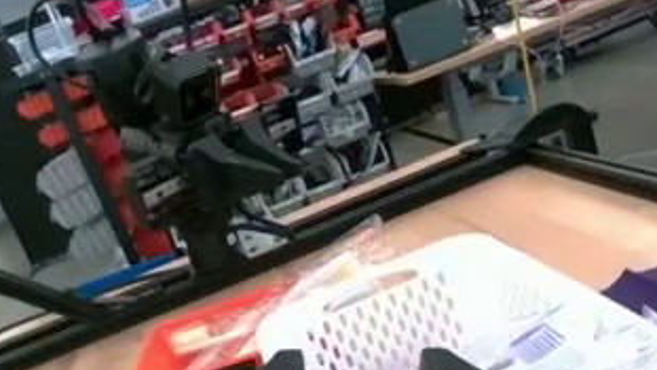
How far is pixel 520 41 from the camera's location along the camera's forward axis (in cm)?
217.8

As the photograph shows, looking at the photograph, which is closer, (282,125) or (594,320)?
(594,320)

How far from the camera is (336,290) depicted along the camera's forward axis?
40.9 centimetres

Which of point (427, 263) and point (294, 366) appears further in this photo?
point (427, 263)

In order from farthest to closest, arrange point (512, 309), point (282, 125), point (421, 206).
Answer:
point (421, 206) → point (282, 125) → point (512, 309)

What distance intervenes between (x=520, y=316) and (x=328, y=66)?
6.489 feet

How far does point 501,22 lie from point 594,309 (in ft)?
7.680

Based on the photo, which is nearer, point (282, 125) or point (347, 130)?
point (282, 125)

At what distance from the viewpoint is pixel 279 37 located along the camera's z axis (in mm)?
2313

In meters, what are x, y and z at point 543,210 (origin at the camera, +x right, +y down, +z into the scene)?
(0.198, 0.025, 0.641)

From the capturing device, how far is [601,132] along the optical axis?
3476 millimetres

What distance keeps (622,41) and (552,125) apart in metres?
4.926

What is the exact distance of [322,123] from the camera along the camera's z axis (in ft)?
7.709

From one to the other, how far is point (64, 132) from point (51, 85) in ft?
0.695

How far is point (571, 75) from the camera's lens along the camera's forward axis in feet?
15.643

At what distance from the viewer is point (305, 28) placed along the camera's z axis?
2.290 metres

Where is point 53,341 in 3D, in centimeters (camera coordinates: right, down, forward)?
(-29.5, 16.8, 70.3)

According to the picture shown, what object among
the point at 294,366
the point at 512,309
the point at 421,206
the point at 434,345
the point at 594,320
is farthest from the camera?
the point at 421,206

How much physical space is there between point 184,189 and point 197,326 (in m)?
0.115

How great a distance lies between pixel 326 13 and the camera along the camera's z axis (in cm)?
232.7

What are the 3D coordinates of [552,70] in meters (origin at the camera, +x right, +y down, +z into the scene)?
(1.458, -0.733, 4.648)

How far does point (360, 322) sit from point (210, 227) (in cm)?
35.1

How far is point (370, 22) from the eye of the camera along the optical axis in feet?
7.976
